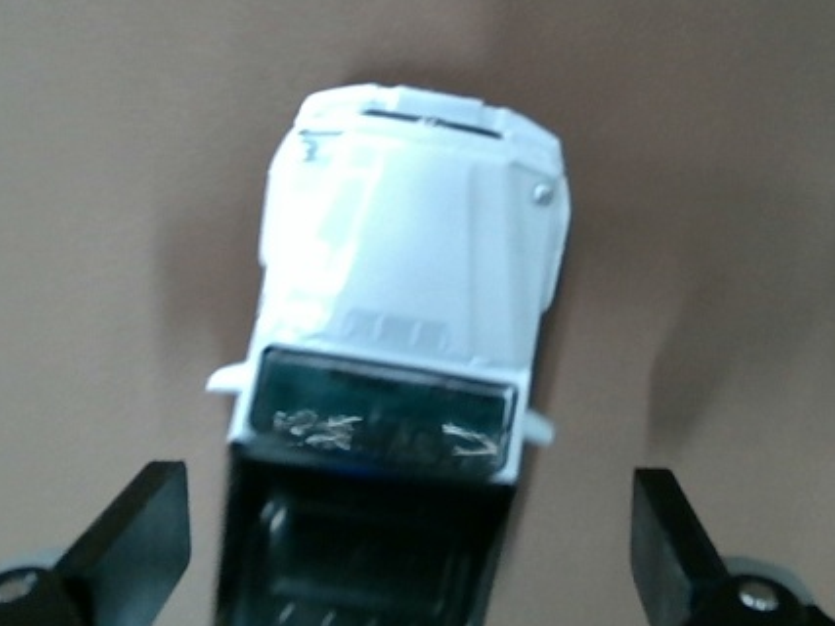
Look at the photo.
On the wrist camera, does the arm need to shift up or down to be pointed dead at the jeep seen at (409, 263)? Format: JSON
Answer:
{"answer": "up"}
